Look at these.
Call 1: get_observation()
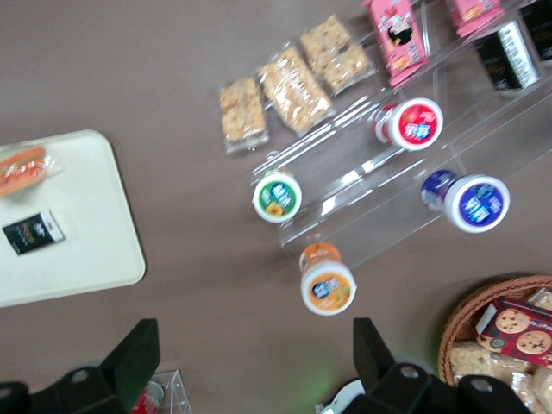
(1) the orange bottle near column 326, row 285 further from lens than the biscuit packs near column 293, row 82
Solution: No
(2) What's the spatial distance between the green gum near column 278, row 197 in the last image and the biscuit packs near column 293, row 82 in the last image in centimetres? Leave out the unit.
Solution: 19.3
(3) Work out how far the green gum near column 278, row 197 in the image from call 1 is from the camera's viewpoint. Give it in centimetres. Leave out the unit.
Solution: 38.1
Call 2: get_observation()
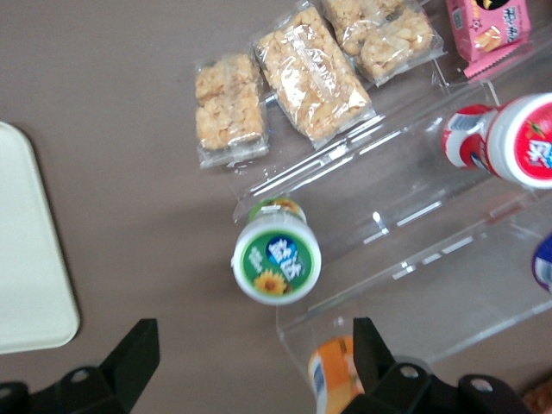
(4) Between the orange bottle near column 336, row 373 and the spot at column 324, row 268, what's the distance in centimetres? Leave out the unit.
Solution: 18.3
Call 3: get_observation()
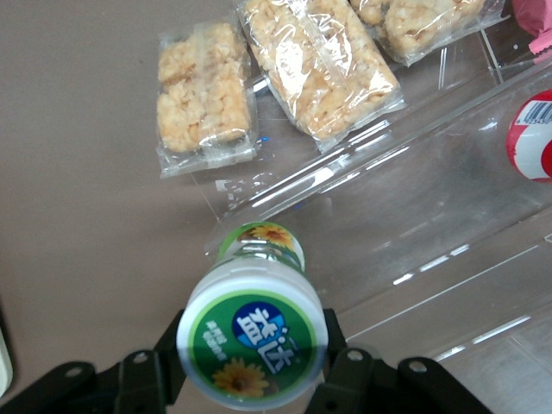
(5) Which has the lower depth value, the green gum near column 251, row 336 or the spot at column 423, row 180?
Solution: green gum near column 251, row 336
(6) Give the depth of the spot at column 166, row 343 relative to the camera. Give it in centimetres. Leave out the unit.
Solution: 11.8
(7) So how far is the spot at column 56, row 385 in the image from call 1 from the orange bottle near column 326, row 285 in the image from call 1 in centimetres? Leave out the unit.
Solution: 27.3
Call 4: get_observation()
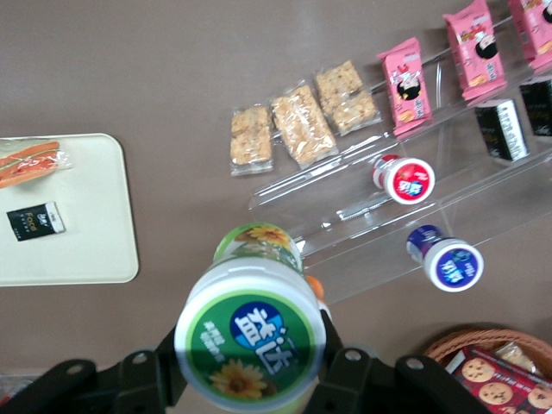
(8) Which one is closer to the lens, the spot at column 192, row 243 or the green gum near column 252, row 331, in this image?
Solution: green gum near column 252, row 331
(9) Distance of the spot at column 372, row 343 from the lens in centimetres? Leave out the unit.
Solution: 62.3
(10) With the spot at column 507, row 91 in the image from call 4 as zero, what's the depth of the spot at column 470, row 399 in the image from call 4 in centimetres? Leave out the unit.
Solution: -36.7
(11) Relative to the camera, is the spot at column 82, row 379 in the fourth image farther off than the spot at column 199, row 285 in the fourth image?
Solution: No
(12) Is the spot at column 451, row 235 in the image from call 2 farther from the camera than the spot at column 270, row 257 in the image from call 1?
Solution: No
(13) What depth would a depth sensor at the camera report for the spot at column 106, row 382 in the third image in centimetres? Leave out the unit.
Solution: 9.6
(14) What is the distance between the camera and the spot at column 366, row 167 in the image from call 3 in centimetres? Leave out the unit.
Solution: 27.3
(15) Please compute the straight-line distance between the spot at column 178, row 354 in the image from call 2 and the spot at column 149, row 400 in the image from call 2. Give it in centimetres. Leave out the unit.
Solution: 7.9
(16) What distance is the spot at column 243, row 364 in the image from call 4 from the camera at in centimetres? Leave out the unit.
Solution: 11.8
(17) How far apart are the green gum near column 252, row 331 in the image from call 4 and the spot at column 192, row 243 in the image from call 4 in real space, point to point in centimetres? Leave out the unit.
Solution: 50.0
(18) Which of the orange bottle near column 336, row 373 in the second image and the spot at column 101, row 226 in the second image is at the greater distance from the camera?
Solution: spot at column 101, row 226 in the second image
